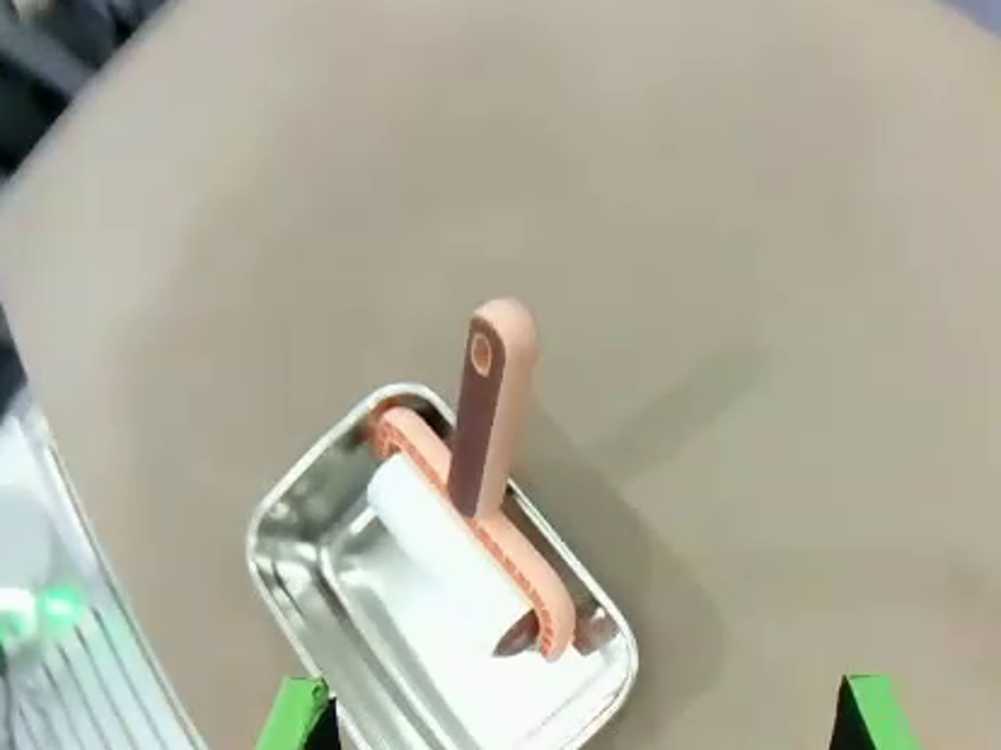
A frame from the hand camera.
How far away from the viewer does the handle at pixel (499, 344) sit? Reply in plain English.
The handle at pixel (499, 344) has a depth from the camera of 29 centimeters.
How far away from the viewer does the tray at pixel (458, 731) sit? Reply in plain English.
The tray at pixel (458, 731) has a depth from the camera of 41 centimeters.
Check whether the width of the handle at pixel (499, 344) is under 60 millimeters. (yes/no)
Yes.
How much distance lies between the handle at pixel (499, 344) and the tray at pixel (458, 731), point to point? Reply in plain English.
Straight-line distance, the handle at pixel (499, 344) to the tray at pixel (458, 731): 21 centimeters.
